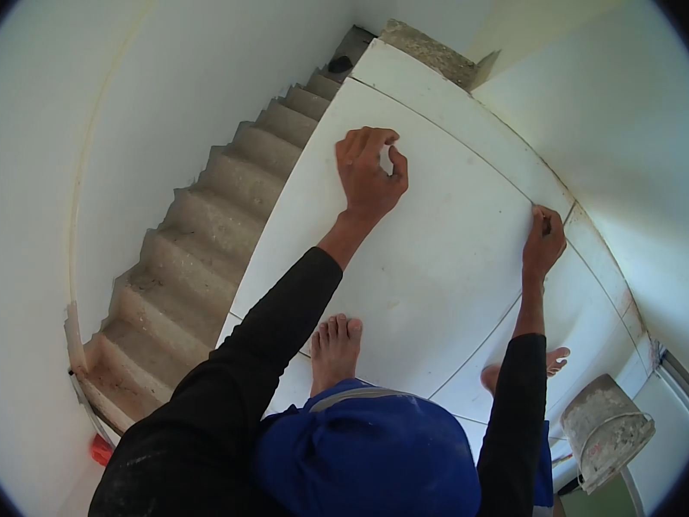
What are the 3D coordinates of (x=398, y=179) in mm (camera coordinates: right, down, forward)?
(72, -105, 339)

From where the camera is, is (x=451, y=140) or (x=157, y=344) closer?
(x=451, y=140)

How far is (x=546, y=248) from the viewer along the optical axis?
34.3 cm

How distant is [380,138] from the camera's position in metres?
0.316

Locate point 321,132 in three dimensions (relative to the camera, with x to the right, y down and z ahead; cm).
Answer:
(-3.6, -19.9, 38.6)

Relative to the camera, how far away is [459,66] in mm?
362

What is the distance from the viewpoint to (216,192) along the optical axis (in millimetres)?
1444

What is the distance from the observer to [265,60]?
1469 mm

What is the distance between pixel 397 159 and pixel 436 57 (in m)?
0.253

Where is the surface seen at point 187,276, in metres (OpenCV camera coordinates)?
(-0.862, 0.101, 1.277)

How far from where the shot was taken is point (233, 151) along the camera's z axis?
1571mm

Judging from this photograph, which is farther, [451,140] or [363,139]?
[451,140]

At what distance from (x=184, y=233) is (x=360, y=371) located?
130.0cm

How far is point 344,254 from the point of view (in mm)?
359

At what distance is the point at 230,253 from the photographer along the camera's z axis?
1.423 meters

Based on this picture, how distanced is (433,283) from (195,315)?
4.186 feet

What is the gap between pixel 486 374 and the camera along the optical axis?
490mm

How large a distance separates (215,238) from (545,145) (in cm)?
153.7

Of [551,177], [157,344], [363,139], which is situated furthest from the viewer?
[157,344]

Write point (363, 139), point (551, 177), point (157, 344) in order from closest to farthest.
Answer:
point (363, 139) → point (551, 177) → point (157, 344)

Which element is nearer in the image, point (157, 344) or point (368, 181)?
point (368, 181)

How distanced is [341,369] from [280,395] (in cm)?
15.9

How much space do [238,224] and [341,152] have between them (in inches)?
49.24
